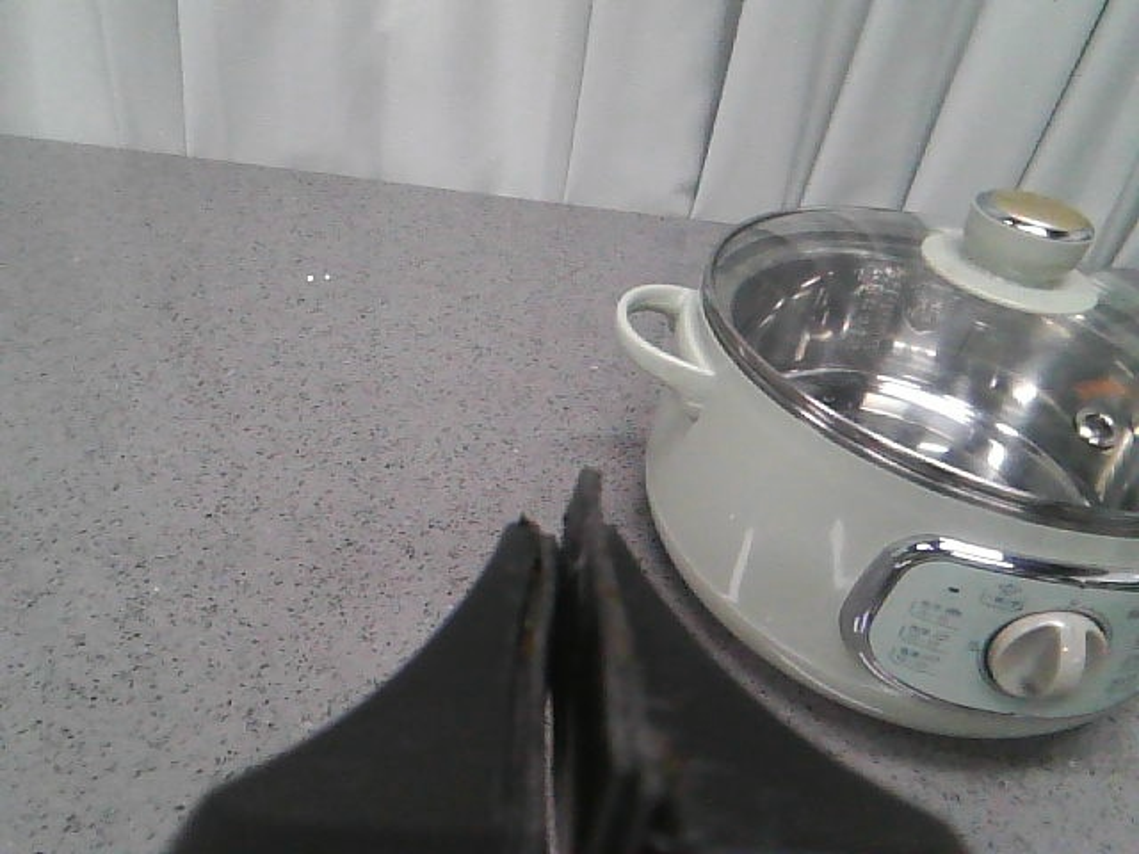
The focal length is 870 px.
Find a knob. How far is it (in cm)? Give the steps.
Location: (1042, 653)
Opposite edges: (1047, 612), (1047, 698)
Size in the image = 698 - 612 = 86 px
Physical size ≈ 3.1 cm
Distance from the camera = focal length × physical size / size in the image = 870 × 3.1 / 86 = 31.4 cm
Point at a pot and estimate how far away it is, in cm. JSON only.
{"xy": [892, 467], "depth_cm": 29.6}
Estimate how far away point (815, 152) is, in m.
0.758
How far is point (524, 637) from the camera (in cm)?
9.2
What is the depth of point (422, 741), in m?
0.066
